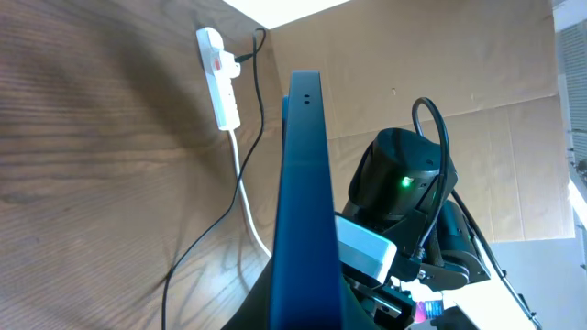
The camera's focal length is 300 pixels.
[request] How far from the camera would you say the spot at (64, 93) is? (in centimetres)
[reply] Estimated at 32.5 cm.
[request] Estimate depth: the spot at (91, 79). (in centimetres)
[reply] Maybe 35.8 cm.
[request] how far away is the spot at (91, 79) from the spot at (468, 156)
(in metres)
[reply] Somewhere around 0.913 m.
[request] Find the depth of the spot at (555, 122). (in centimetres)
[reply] That's 78.2 cm.
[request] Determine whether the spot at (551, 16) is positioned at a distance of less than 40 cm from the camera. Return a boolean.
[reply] false
